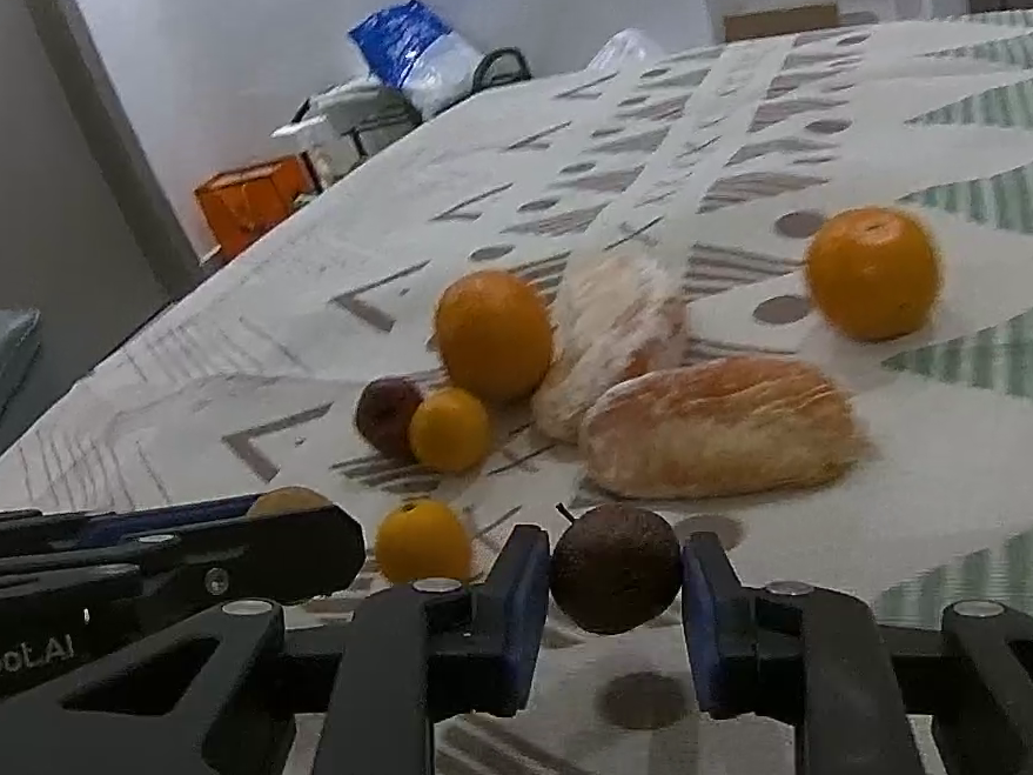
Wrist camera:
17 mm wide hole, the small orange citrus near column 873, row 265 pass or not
nope
